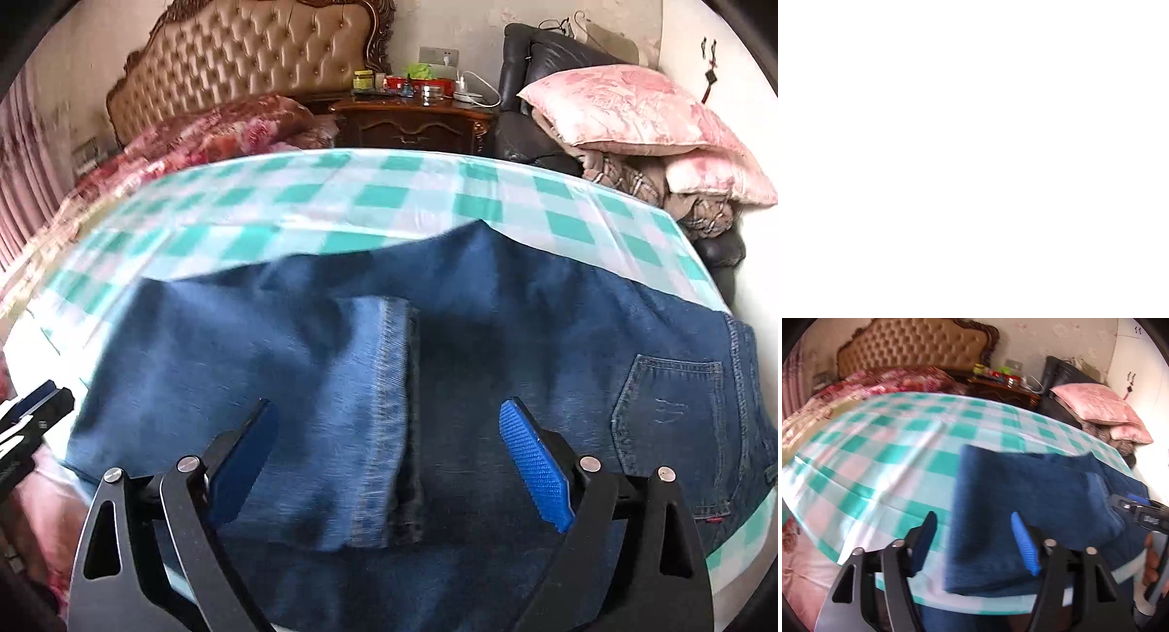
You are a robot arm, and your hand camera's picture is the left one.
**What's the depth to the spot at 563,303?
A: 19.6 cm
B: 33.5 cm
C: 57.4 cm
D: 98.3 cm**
A

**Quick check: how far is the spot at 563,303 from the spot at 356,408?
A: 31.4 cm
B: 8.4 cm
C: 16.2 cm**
C

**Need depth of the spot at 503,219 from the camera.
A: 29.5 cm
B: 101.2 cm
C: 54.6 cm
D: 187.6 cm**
A

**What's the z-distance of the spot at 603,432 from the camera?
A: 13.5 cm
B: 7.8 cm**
A

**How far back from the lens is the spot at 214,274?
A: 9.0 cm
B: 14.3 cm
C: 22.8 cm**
C

